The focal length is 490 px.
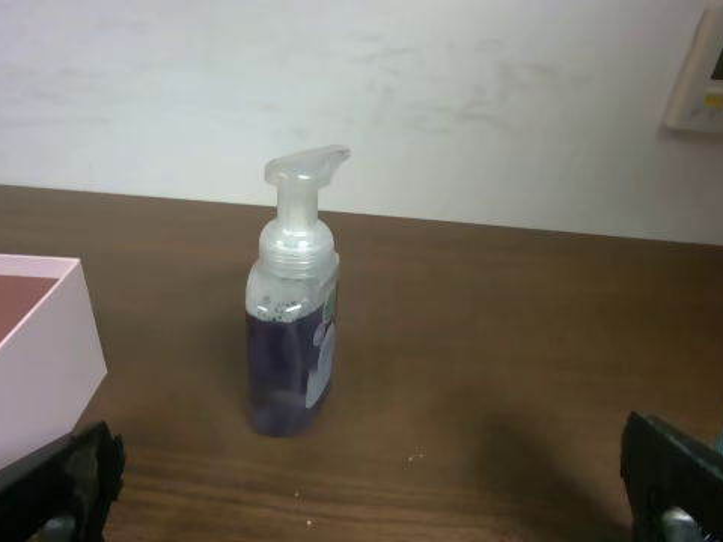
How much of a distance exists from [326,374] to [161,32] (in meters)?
0.429

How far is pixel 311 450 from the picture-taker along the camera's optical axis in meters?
0.301

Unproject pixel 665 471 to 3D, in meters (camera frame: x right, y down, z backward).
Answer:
(0.050, 0.033, -0.081)

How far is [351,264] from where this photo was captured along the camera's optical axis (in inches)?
20.07

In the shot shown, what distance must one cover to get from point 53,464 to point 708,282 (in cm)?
63.2

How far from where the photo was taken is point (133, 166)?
0.597 m

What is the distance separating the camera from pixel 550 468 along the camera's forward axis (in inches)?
11.98

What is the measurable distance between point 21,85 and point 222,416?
0.491 meters

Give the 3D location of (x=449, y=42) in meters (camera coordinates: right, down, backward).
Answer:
(0.093, -0.243, -0.520)

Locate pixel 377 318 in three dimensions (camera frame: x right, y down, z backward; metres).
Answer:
(0.013, 0.042, -0.429)

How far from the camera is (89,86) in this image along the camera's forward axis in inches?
21.64

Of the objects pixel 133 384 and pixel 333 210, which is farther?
pixel 333 210

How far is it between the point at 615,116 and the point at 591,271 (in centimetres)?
18.0

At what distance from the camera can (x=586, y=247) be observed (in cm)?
59.1

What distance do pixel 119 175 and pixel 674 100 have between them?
0.655m

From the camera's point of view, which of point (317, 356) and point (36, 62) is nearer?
point (317, 356)

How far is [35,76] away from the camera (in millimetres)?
545

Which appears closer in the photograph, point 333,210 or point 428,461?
point 428,461

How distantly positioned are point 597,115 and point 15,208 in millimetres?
680

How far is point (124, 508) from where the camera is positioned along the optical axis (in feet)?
0.842

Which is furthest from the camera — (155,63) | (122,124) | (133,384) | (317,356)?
(122,124)

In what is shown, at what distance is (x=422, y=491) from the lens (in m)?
0.282

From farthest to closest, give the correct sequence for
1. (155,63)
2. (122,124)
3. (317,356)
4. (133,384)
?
(122,124), (155,63), (133,384), (317,356)
